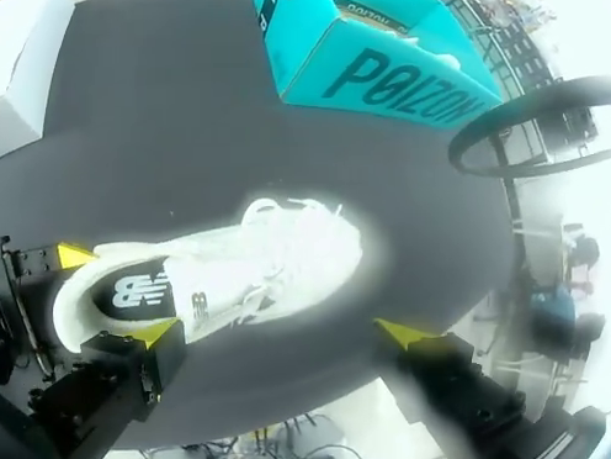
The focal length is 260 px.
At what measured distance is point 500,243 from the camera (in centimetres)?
54.8

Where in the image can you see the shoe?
[229, 269]

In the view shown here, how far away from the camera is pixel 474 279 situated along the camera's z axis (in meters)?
0.46

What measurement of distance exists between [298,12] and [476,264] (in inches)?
21.60

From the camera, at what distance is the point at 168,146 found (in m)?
0.25

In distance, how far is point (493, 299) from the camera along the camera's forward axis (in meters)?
1.85

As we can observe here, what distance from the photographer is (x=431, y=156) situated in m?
0.43

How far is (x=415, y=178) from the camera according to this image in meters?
0.40

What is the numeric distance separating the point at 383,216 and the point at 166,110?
31.6cm

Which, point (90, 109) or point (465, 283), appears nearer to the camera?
point (90, 109)

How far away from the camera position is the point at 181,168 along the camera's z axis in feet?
0.82

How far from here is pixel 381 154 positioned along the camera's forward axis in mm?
374

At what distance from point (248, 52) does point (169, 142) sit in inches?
7.09

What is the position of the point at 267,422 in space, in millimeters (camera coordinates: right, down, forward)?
(-40, 238, 254)

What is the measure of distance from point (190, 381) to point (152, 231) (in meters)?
0.17

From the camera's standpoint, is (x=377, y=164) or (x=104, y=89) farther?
(x=377, y=164)

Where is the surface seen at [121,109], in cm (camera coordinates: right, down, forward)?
(-21.1, -14.2, 22.4)
